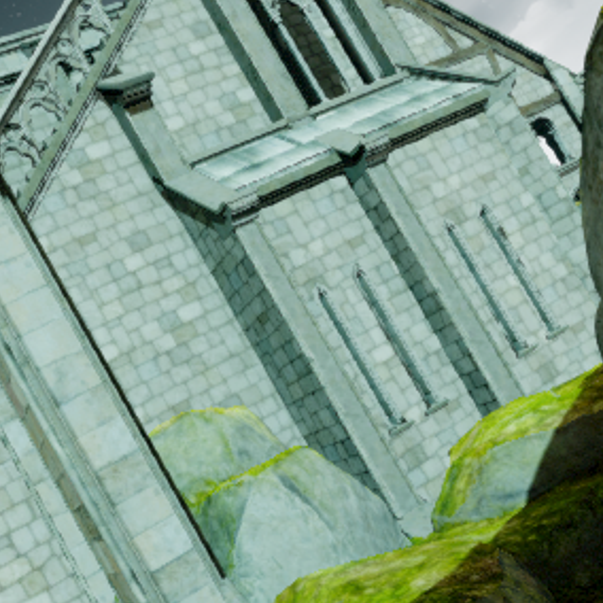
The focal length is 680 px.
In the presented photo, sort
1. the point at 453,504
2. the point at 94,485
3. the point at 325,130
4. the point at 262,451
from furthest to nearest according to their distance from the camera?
the point at 325,130, the point at 262,451, the point at 453,504, the point at 94,485

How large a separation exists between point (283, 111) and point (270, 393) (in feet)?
19.4

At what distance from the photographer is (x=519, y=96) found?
79.4 ft

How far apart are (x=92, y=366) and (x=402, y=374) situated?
821 cm

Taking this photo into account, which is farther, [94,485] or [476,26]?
[476,26]

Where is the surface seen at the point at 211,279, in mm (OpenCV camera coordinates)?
(-1843, -377, 13646)

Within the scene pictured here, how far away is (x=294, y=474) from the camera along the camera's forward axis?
7.33m

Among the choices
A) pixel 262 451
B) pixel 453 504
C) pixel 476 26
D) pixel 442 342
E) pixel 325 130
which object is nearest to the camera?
pixel 453 504

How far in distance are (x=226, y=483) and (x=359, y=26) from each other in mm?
13093

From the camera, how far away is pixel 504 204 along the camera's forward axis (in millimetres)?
16137

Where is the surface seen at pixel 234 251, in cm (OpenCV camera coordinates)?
(-128, -82, 1261)

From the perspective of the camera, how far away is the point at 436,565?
17.3 ft

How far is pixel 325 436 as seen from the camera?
12482mm

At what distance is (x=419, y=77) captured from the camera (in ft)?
56.2

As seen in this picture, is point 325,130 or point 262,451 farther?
point 325,130

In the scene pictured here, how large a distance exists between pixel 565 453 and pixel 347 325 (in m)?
6.39

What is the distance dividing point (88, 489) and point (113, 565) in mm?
1181

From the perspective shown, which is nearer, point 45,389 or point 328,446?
point 45,389

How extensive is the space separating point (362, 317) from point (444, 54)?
500 inches

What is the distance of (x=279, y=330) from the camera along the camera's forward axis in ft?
40.7

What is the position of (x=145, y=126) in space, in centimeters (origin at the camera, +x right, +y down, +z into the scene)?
(-312, -329, 1377)

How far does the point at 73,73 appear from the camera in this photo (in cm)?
1696

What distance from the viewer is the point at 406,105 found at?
631 inches
